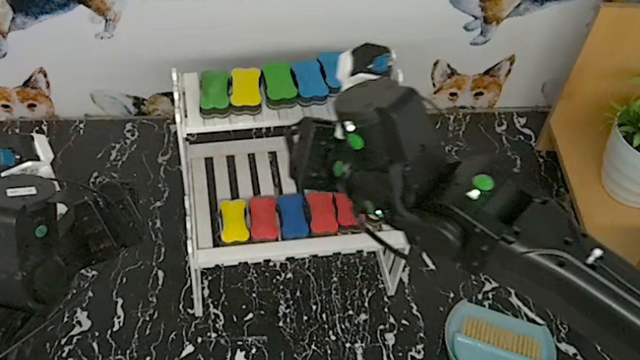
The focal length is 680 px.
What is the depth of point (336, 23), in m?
1.135
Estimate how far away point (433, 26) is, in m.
1.145
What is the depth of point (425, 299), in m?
1.000
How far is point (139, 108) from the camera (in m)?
1.273
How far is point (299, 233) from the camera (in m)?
0.902
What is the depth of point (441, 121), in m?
1.246
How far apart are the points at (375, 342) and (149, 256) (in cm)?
36.4
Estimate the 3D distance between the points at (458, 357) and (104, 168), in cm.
64.6
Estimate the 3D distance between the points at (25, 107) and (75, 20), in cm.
24.2
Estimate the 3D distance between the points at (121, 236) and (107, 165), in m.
0.527
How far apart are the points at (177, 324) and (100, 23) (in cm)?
50.8
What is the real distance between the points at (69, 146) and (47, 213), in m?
0.685
